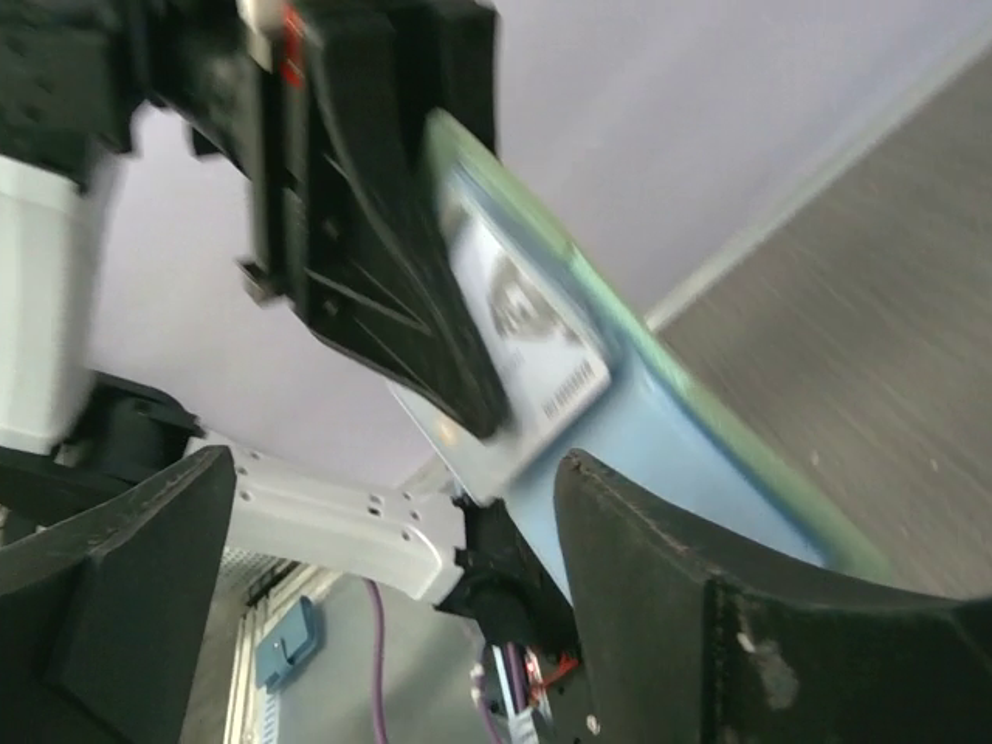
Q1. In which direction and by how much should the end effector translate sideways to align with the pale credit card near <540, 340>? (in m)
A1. 0.039 m to the right

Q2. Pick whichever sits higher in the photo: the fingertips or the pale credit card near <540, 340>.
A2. the pale credit card near <540, 340>

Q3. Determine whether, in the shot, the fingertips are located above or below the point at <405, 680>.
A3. above

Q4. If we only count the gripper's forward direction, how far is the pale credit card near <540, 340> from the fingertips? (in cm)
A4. around 3.9 cm

